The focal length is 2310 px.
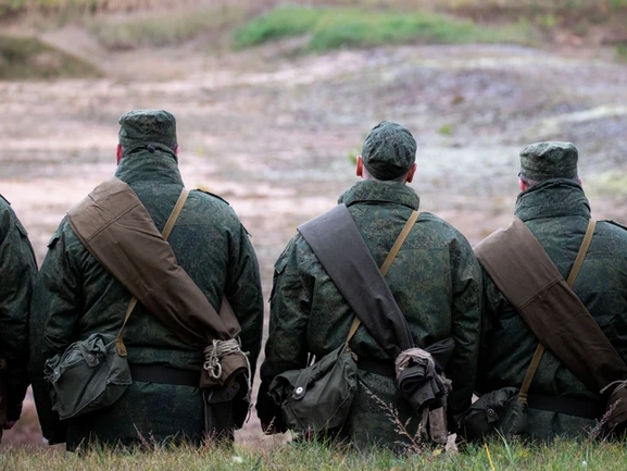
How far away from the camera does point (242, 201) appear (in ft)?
109

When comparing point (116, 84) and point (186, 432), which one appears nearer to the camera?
point (186, 432)

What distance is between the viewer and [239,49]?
78459mm

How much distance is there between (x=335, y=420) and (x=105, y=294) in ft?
4.08

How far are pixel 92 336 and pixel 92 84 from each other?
52147 millimetres

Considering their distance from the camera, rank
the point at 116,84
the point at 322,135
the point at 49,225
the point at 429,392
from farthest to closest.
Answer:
the point at 116,84, the point at 322,135, the point at 49,225, the point at 429,392

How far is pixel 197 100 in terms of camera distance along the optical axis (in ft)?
188

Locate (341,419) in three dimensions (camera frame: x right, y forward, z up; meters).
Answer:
(0.13, 10.73, -0.85)

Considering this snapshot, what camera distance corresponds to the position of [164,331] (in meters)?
11.0

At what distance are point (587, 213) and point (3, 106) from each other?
42324mm

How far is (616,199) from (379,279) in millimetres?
21997

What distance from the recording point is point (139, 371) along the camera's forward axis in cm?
1099

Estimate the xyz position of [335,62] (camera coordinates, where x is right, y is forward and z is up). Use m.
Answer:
(0.62, 65.62, 4.90)

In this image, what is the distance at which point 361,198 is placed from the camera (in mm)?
11100

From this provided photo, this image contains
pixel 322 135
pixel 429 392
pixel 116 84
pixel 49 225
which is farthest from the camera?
pixel 116 84

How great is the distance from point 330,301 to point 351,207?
0.53 m

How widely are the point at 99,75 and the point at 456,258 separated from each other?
55.9m

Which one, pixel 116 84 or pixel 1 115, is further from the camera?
pixel 116 84

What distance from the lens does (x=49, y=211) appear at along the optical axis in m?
30.9

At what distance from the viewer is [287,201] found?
33567 mm

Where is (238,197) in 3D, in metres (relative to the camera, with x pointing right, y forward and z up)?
(-1.10, 33.98, 0.56)

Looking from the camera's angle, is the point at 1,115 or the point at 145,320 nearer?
the point at 145,320

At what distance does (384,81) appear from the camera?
2242 inches
